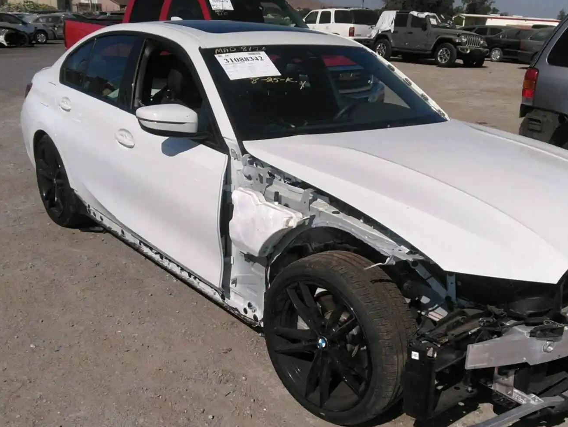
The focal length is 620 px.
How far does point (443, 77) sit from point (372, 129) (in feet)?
54.0

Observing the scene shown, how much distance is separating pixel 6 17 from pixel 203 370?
27514 millimetres

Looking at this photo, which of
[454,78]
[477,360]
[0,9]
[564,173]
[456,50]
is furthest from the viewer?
[0,9]

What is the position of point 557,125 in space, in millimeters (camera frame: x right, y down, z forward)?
(2552, -817, 5721)

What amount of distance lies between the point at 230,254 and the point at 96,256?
183 cm

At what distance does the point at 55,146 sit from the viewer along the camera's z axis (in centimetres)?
481

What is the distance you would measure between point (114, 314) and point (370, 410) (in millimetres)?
1915

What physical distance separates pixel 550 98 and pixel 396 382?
4198 millimetres

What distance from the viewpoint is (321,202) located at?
286cm

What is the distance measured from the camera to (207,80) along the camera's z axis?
3.44 m

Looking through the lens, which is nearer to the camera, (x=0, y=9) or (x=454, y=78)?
(x=454, y=78)

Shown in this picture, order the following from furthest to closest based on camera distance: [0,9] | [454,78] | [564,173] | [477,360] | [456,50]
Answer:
[0,9] → [456,50] → [454,78] → [564,173] → [477,360]

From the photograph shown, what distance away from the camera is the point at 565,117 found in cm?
565

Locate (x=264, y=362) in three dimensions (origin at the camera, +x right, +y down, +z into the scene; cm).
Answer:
(-10, 80, 338)

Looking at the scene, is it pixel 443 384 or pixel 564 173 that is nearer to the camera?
pixel 443 384

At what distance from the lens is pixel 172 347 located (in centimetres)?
353

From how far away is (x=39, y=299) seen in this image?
4082 mm

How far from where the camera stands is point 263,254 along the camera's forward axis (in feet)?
9.96

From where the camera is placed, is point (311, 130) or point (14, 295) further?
point (14, 295)

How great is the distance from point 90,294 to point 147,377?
1099 millimetres

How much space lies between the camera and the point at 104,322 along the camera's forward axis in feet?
12.5

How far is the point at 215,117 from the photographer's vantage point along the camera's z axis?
3317 millimetres

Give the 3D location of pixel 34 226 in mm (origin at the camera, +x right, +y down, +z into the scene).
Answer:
(-2055, 112, 5288)
